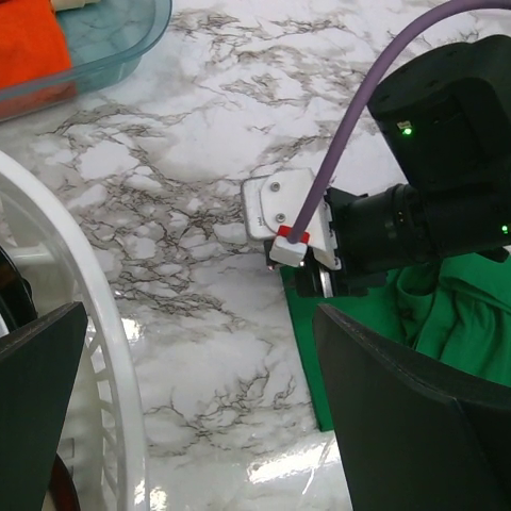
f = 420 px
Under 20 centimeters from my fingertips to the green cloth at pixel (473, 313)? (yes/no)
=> no
